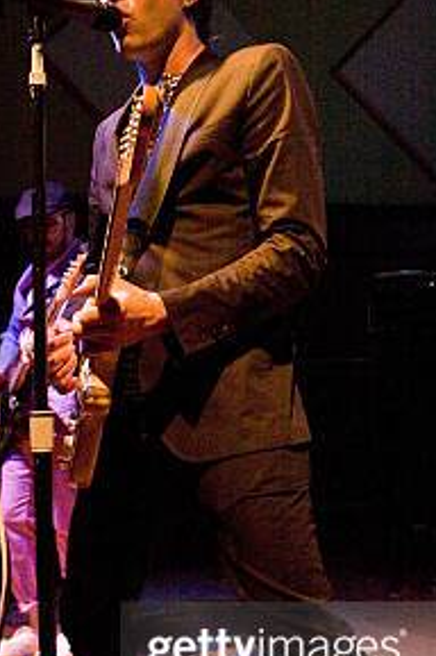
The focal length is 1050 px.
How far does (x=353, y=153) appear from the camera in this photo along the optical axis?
681 centimetres

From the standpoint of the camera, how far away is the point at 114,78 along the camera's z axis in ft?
20.7

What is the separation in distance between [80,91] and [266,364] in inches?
189

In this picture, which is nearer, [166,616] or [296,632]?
[296,632]

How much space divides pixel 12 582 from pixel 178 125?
2907mm

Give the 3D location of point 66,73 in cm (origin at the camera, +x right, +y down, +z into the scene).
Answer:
(-87, -146, 625)

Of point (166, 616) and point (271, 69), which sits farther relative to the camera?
point (166, 616)

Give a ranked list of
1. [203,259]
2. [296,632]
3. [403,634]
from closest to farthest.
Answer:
[296,632]
[203,259]
[403,634]

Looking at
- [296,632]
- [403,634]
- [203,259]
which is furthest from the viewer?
[403,634]

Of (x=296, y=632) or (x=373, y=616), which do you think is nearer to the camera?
(x=296, y=632)

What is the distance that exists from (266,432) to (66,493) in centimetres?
240

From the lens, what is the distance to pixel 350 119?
22.5ft

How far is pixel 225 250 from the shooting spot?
6.02 feet

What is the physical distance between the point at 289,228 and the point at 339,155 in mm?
5193

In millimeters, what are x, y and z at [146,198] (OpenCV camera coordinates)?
(-125, -225, 1880)

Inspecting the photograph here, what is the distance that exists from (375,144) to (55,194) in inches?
124

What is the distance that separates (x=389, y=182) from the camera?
6.85 metres

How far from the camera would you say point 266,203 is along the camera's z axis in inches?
68.9

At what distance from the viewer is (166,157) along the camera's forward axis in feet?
6.10

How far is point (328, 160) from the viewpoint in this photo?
6.73 metres

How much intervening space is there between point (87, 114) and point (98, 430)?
4.65m

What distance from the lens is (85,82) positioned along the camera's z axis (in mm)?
6264

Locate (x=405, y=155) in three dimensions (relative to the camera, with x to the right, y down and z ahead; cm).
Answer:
(121, -110, 693)
